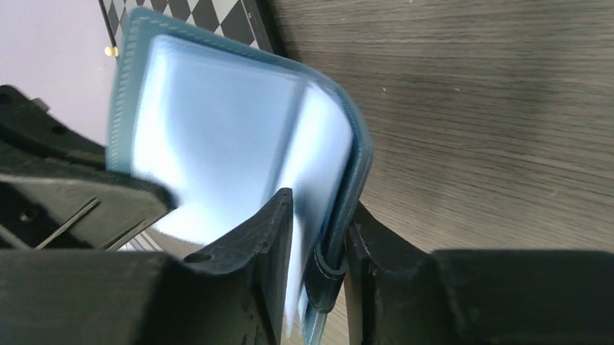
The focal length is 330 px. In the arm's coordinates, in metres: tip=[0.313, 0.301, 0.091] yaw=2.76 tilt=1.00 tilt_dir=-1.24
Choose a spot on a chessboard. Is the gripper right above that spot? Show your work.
Chessboard: at (218, 1)
Where the gripper would land: (406, 172)
Gap right in the picture ≈ -0.160 m
Gap up in the picture ≈ 0.119 m
Picture right, in the arm's axes = (cos(yaw), sin(yaw)) = (cos(2.76), sin(2.76)) = (-0.928, 0.372)
Picture up, in the arm's axes = (-sin(yaw), cos(yaw)) = (-0.372, -0.928)
Move = gap right × picture right + gap up × picture up = -0.160 × (-0.928, 0.372) + 0.119 × (-0.372, -0.928) = (0.104, -0.170) m
Target = tip + move = (0.313, 0.301) + (0.104, -0.170) = (0.417, 0.131) m
Distance to move = √(0.104² + (-0.170)²) = 0.199 m
Lined up (within 0.02 m)? 0.199 ≥ 0.02, so no
